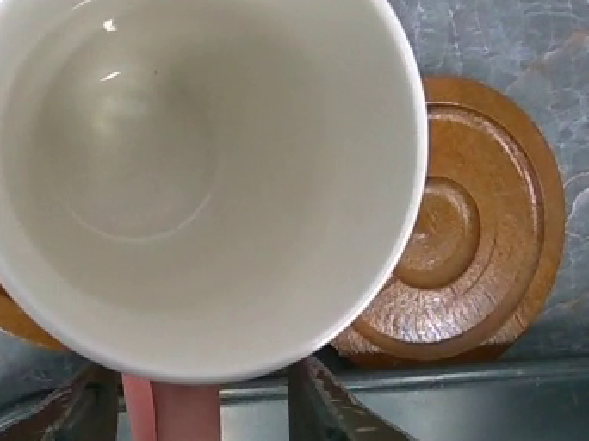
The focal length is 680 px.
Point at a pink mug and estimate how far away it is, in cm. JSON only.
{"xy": [152, 207], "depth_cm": 20.2}
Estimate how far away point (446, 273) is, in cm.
24.7
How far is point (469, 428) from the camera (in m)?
0.27
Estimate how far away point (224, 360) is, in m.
0.12
